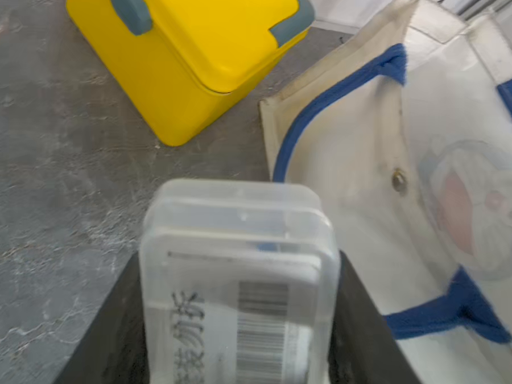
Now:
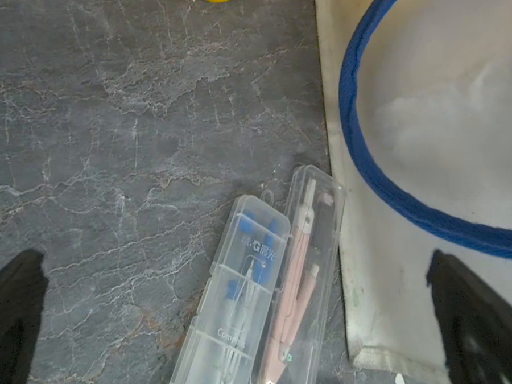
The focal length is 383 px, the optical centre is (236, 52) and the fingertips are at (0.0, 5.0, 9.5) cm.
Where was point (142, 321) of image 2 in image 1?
out of view
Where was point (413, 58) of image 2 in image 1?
[316, 180]
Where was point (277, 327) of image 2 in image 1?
out of view
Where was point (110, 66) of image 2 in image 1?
[93, 216]
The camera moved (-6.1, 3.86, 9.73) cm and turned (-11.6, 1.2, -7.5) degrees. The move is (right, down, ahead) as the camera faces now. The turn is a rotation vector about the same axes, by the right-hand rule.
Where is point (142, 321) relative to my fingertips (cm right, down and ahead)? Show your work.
Match in image 1: out of view, so can't triangulate
Estimated depth ≈ 21.7 cm
Right of the camera ≈ -5.4 cm
Down from the camera ≈ 14.3 cm
Offset = (right, down, depth) − fingertips = (-5.4, 14.3, 21.7) − (0.0, 5.0, 9.5) = (-5.4, 9.3, 12.2) cm
Would the fingertips close on that exact spot? no
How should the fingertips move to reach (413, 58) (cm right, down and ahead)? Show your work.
Match in image 1: (316, 180)
Lens distortion: small
With the camera's turn undone = (316, 180) rotated by (11.6, -1.2, 7.5) degrees = (293, 106)
Parallax in x = 293 − 413 = -120 px
Pixels from centre = 293 − 236 = 57 px
Depth = (focal length × move right − pixels from centre × move ahead) ÷ parallax = (383 × (-6.1) − 57 × 9.73) ÷ (-120) = (-2336.3 − 554.61) ÷ (-120) = -2890.91 ÷ (-120) = 24.1 cm
Right of the camera = (x − centre x) × depth ÷ focal length = (413 − 236) × 24.1 ÷ 383 = 11.1 cm
Down from the camera = (y − centre y) × depth ÷ focal length = (58 − 52) × 24.1 ÷ 383 = 0.4 cm
Offset = (right, down, depth) − fingertips = (11.1, 0.4, 24.1) − (0.0, 5.0, 9.5) = (11.1, -4.6, 14.6) cm
Would the fingertips close on that exact spot? no
